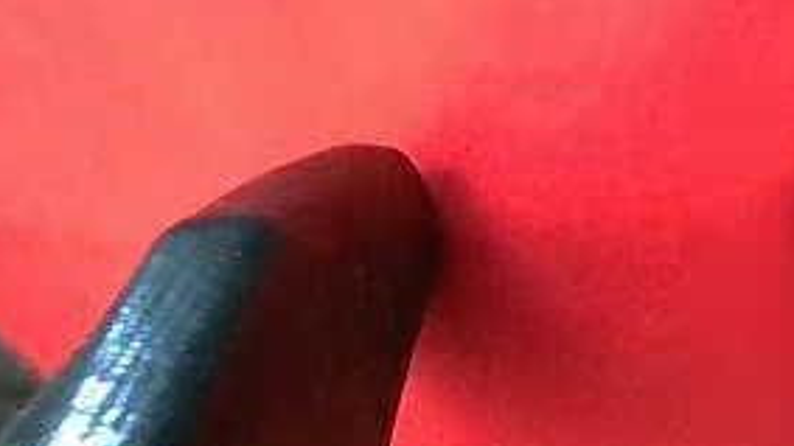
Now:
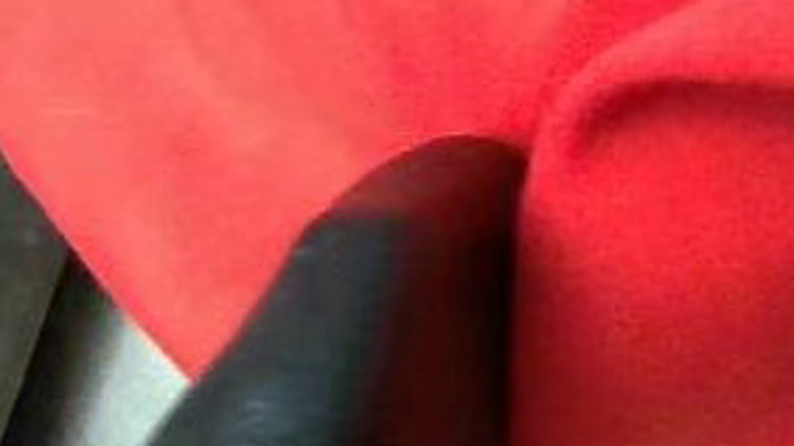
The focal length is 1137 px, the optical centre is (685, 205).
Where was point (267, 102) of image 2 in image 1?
hidden
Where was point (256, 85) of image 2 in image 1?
hidden
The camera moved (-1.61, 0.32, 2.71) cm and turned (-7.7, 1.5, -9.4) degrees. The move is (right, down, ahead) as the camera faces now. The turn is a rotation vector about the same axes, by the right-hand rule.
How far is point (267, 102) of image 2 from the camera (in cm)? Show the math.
In image 1: hidden, so can't triangulate
Depth by eye ≈ 11.8 cm
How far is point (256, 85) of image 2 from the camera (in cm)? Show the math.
In image 1: hidden, so can't triangulate
Depth by eye ≈ 11.9 cm
